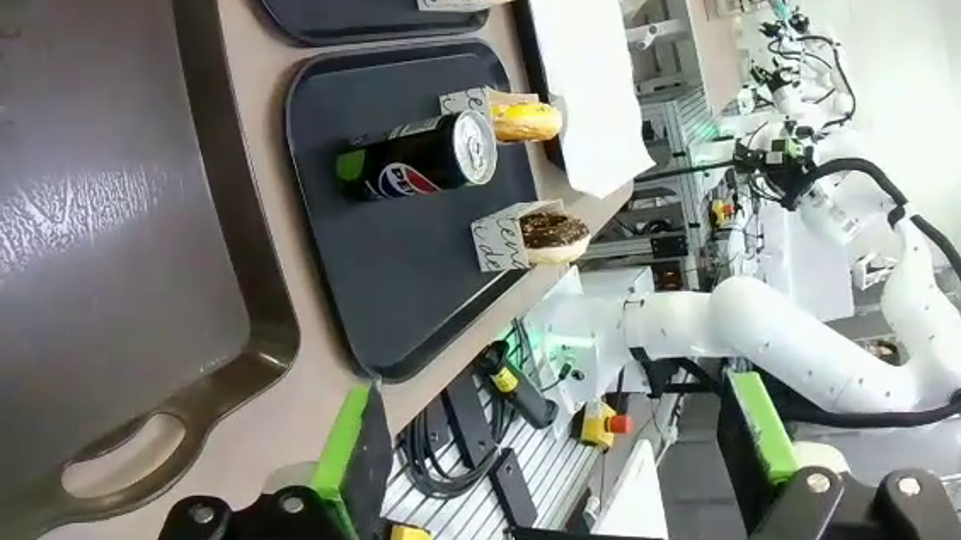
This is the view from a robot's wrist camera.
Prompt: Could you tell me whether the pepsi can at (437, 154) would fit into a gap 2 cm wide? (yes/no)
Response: no

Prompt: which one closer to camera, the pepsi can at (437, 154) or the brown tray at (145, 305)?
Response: the brown tray

